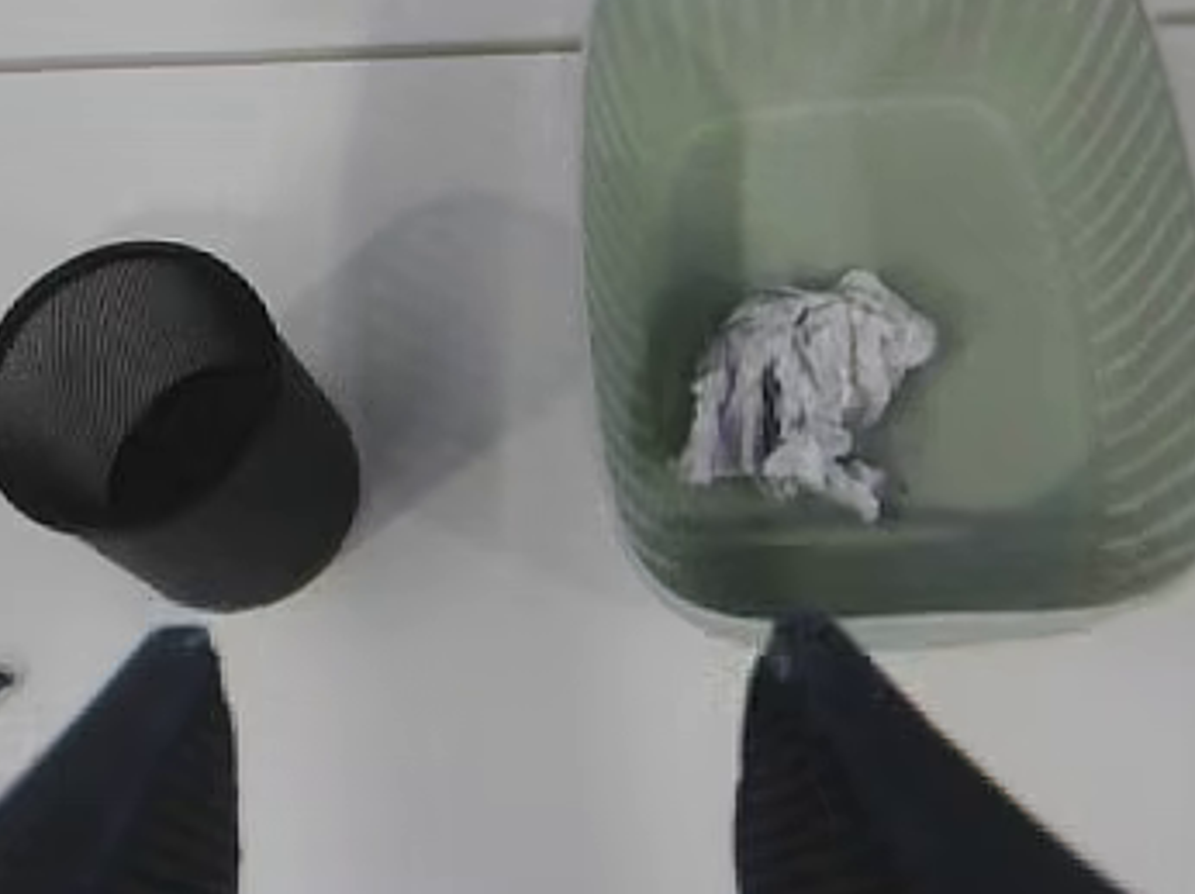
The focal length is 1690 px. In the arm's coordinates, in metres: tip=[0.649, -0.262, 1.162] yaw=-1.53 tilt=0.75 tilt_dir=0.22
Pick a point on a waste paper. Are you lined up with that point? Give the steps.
Waste paper: pixel (802, 388)
Going straight down, the gripper lands at: (670, 800)
Error right in the picture ≈ 0.043 m
Error up in the picture ≈ 0.109 m
Picture right, in the arm's axes = (cos(yaw), sin(yaw)) = (cos(-1.53), sin(-1.53)) = (0.041, -0.999)
Picture up, in the arm's axes = (-sin(yaw), cos(yaw)) = (0.999, 0.041)
Move = error right × picture right + error up × picture up = 0.043 × (0.041, -0.999) + 0.109 × (0.999, 0.041) = (0.111, -0.038) m
Target = tip + move = (0.649, -0.262) + (0.111, -0.038) = (0.760, -0.300) m
Length of the move = √(0.111² + (-0.038)²) = 0.117 m
Lined up (within 0.02 m)? 0.117 ≥ 0.02, so no
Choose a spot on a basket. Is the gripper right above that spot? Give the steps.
Basket: pixel (1176, 312)
Going straight down, the gripper lands at: (670, 800)
Error right in the picture ≈ 0.139 m
Error up in the picture ≈ 0.118 m
Picture right, in the arm's axes = (cos(yaw), sin(yaw)) = (cos(-1.53), sin(-1.53)) = (0.041, -0.999)
Picture up, in the arm's axes = (-sin(yaw), cos(yaw)) = (0.999, 0.041)
Move = error right × picture right + error up × picture up = 0.139 × (0.041, -0.999) + 0.118 × (0.999, 0.041) = (0.124, -0.134) m
Target = tip + move = (0.649, -0.262) + (0.124, -0.134) = (0.773, -0.396) m
Length of the move = √(0.124² + (-0.134)²) = 0.183 m
Lined up (within 0.02 m)? 0.183 ≥ 0.02, so no
